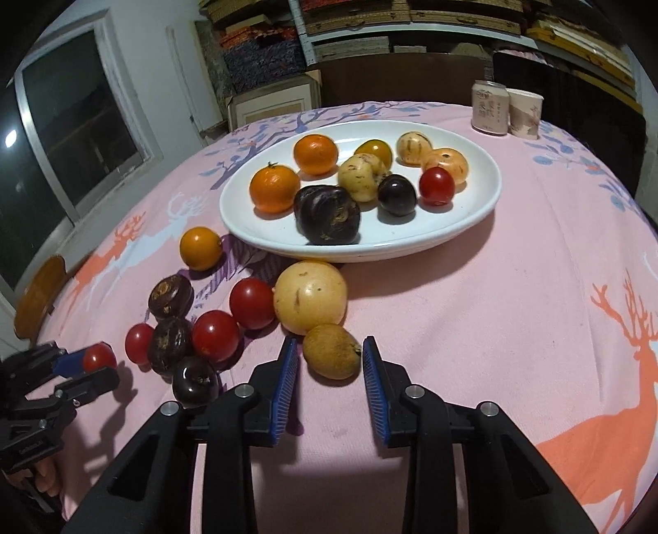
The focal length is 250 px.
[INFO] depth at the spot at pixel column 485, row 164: 18.3 centimeters
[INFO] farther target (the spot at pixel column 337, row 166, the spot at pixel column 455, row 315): The spot at pixel column 337, row 166
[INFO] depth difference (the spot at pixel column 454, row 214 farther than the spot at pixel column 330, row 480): 8.6 centimeters
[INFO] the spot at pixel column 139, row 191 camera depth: 100.4 centimeters
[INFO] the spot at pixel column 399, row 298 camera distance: 14.8 centimeters
